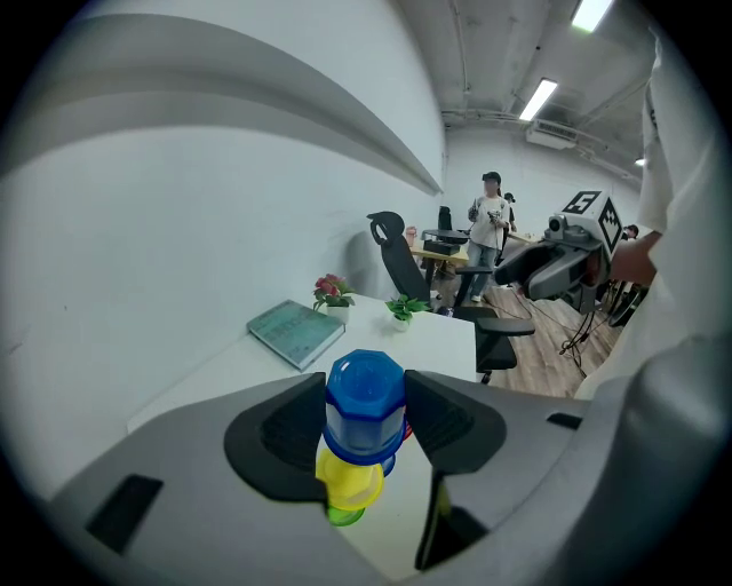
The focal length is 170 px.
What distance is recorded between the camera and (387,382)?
0.301ft

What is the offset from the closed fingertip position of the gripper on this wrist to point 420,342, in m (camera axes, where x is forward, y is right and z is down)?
(0.327, 0.139, 0.085)

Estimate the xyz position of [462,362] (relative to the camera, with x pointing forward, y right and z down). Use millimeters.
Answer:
(369, 236, 174)

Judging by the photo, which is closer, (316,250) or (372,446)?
(372,446)

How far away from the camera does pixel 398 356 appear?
39.7 cm

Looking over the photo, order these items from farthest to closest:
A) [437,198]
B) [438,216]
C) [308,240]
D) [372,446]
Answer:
[438,216], [437,198], [308,240], [372,446]

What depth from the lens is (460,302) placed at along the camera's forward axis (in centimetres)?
115.3

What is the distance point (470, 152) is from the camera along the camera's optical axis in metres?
3.131

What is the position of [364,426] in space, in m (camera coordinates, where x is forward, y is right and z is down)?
(0.082, -0.001, 0.076)

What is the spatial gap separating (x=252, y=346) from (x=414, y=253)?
1.306m

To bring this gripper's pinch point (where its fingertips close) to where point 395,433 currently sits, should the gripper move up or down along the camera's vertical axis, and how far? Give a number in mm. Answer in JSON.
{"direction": "down", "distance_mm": 46}

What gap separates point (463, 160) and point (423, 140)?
10.640 ft

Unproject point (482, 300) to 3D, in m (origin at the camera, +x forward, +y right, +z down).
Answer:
(2.252, 1.716, 0.144)

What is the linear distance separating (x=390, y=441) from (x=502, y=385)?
1.517 metres

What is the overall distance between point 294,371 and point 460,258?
1339 mm

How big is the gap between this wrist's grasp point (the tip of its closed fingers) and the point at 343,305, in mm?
375

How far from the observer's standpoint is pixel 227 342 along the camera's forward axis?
401mm

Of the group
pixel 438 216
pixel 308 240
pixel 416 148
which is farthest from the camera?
pixel 438 216

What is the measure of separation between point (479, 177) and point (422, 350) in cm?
484.2

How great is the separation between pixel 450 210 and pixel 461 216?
1.162ft

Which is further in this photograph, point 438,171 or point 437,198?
point 437,198

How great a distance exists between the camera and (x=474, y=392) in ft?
0.200

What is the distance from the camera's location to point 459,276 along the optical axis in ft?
9.758

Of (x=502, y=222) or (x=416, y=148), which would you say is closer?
(x=416, y=148)

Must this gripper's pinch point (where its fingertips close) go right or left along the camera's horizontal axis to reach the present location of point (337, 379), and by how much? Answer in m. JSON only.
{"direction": "left", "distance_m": 0.024}

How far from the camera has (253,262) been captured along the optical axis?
17.44 inches

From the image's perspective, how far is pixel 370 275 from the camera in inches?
46.38
